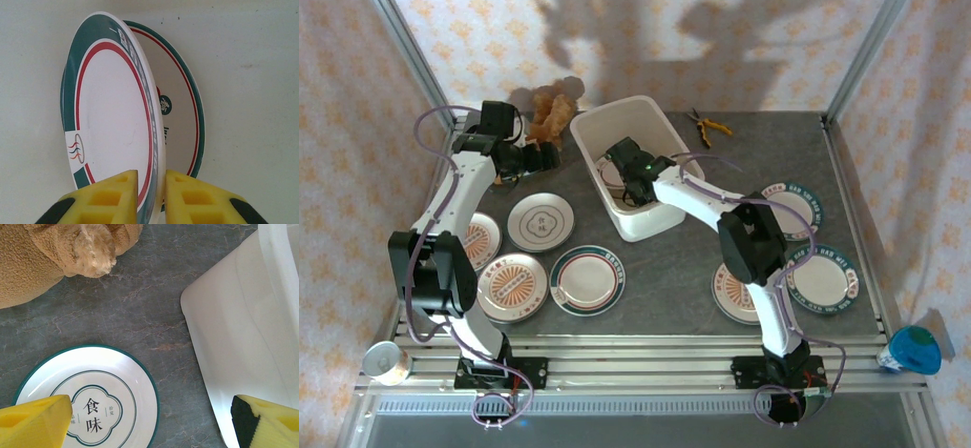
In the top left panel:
Operator: Horizontal alignment with the upright plate located at (107, 116) requires moving which way, left or right?
A) left
B) right
Robot: A)
Operator: Give me the range from the camera to the upright plate located at (107, 116).
A) 8 cm
B) 18 cm
C) 39 cm
Robot: B)
